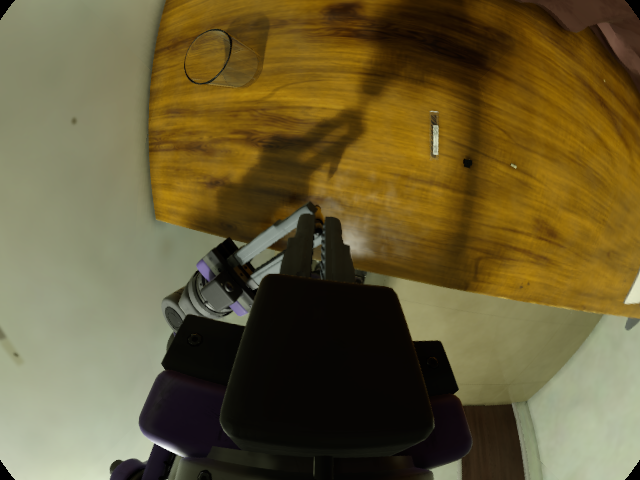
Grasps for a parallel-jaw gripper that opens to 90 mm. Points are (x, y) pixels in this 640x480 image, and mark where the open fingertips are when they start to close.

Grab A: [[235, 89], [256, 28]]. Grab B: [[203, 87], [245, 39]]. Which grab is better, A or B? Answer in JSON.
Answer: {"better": "B", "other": "slips"}

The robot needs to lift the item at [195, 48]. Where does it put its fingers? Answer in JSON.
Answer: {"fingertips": [[206, 89], [234, 32]]}

